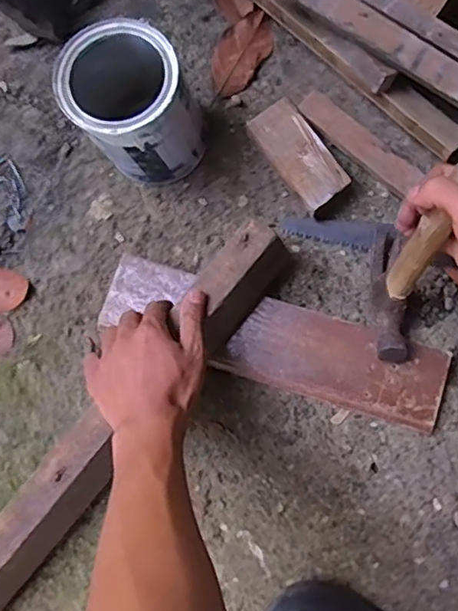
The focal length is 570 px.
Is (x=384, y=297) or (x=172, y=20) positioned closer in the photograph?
(x=384, y=297)

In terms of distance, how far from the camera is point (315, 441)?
573mm

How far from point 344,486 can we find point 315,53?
0.454 m

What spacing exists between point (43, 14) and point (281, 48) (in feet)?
0.829

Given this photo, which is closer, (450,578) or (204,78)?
(450,578)

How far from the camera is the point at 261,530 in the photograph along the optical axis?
1.875 feet

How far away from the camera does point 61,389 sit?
0.619 m

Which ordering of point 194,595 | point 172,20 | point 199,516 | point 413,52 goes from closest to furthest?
point 194,595, point 413,52, point 199,516, point 172,20

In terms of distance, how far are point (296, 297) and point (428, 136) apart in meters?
0.219

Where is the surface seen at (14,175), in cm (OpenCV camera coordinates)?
(-23.0, -14.5, 66.7)

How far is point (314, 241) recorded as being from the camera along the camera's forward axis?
599mm

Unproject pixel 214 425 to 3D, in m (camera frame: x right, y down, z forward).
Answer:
(-0.010, 0.119, 0.590)

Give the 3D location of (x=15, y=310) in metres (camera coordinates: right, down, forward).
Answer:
(-0.216, 0.003, 0.639)

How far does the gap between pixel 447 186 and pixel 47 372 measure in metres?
0.439

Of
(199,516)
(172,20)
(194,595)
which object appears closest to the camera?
(194,595)

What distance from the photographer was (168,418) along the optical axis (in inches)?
17.58

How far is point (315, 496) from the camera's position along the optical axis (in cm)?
56.7

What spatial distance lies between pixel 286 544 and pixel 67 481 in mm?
212

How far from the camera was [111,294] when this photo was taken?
613mm

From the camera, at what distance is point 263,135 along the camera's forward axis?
582mm

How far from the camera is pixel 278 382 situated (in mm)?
579

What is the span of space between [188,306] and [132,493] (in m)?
0.192

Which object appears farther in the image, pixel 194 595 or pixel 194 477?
pixel 194 477
